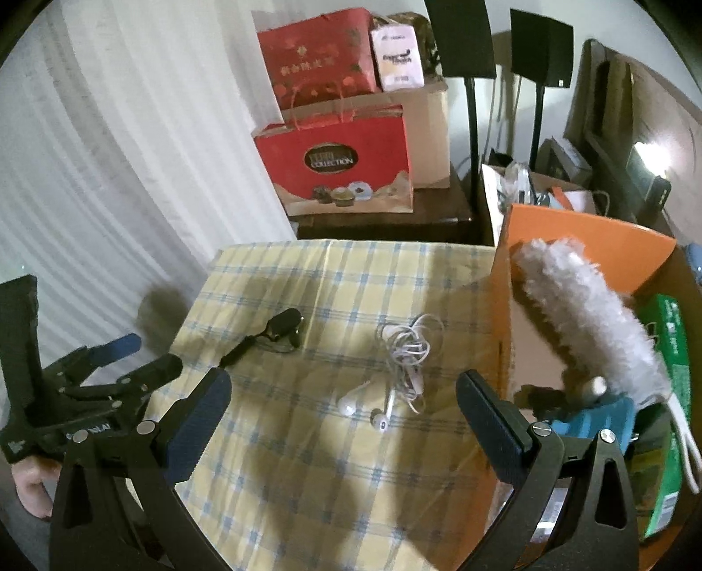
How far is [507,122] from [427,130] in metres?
0.494

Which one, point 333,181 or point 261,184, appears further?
point 333,181

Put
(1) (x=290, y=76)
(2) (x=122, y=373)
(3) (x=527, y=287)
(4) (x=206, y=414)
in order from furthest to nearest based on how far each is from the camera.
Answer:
(1) (x=290, y=76) → (2) (x=122, y=373) → (3) (x=527, y=287) → (4) (x=206, y=414)

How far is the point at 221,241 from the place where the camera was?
1.316ft

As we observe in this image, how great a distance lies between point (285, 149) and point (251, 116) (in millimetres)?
144

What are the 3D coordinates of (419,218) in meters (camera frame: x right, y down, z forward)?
(0.155, -0.153, 0.596)

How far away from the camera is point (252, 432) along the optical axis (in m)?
0.213

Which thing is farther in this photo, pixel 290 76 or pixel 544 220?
pixel 290 76

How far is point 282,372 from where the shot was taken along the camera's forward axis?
24.7 cm

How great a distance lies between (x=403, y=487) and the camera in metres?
0.164

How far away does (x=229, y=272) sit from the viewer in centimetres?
34.9

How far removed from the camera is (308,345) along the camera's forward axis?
0.259 meters

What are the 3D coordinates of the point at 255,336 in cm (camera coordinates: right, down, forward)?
(-10.1, 5.4, 27.1)

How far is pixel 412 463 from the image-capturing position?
0.574 ft

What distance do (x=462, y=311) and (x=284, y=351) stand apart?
178mm

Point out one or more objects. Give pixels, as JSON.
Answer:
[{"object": "green box", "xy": [680, 372]}, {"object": "white fluffy duster", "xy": [590, 316]}]

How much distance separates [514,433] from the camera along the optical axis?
63mm

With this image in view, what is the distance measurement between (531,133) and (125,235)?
115.7cm
